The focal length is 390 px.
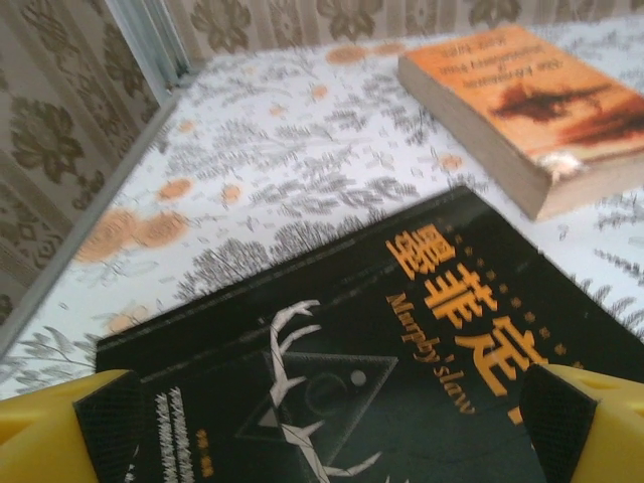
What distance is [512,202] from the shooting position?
222 mm

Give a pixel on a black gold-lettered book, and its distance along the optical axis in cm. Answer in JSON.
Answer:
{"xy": [403, 382], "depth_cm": 15.3}

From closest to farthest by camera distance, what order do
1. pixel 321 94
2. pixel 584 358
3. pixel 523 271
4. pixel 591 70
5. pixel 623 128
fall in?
pixel 584 358, pixel 523 271, pixel 623 128, pixel 591 70, pixel 321 94

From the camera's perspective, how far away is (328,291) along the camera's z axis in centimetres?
18.7

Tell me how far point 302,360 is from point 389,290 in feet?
0.167

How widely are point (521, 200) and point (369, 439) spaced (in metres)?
0.150

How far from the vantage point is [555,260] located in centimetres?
19.4

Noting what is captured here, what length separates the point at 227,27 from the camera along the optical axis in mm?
426

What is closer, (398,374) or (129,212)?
(398,374)

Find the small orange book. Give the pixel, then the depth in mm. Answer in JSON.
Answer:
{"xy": [523, 101], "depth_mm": 242}

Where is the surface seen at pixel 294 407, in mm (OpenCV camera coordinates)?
(-12, 64, 152)

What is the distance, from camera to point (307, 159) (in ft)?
0.909

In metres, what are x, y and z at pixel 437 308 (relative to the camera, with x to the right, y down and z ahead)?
(0.049, 0.029, 0.171)

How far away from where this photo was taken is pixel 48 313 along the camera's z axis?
0.730 ft

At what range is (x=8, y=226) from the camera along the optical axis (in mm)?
286

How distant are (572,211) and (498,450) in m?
0.140

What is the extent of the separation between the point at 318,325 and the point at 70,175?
29.1cm

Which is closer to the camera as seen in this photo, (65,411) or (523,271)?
(65,411)

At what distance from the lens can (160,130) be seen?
13.22 inches
